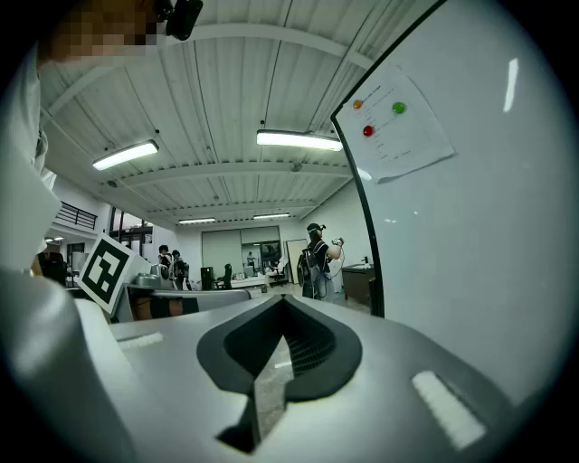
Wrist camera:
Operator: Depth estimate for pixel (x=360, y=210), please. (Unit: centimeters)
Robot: 300.6 cm
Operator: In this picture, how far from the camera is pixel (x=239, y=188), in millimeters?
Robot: 3105 mm
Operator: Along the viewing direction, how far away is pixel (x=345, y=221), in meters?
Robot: 3.545 m
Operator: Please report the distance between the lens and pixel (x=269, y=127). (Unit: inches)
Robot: 62.6 in
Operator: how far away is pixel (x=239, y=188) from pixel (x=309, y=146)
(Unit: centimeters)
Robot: 206.3 cm
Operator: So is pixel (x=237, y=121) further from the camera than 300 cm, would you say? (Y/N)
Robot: N
